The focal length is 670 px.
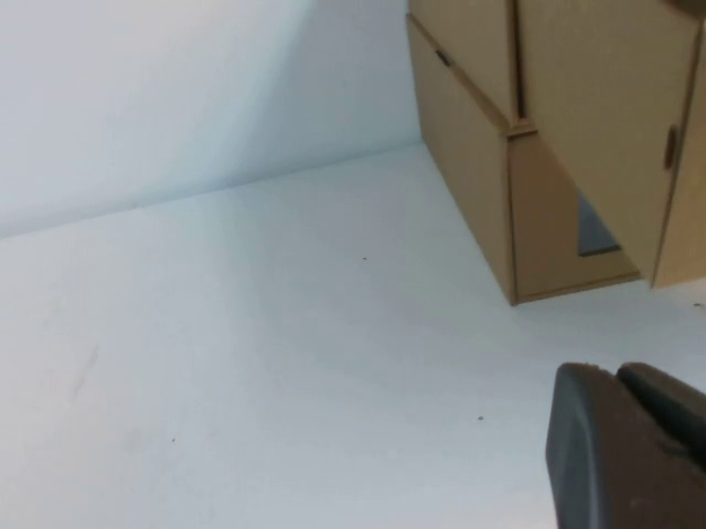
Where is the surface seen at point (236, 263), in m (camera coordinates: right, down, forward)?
(-0.098, -0.008, 0.599)

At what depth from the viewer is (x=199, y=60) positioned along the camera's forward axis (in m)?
0.660

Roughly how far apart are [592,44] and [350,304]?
272mm

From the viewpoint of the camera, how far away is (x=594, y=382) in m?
0.105

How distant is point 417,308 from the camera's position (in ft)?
1.639

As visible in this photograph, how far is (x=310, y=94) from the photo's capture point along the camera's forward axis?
702mm

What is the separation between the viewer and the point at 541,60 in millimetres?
361

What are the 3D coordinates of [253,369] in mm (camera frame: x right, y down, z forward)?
(-66, 68, 472)

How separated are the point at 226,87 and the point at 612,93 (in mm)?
465

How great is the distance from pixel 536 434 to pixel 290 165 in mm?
453

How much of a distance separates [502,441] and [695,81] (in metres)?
0.220

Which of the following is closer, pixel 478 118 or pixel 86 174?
pixel 478 118

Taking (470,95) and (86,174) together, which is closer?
(470,95)

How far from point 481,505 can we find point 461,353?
0.399ft

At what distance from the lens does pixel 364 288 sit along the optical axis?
534 mm

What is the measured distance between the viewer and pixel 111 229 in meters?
0.699

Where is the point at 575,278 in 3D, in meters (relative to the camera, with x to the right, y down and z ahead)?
(0.163, 0.003, 0.476)

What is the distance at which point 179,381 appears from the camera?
474 mm

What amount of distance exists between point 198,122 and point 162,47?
3.20 inches

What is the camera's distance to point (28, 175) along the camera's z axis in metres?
0.704

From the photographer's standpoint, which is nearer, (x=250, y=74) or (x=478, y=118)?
(x=478, y=118)
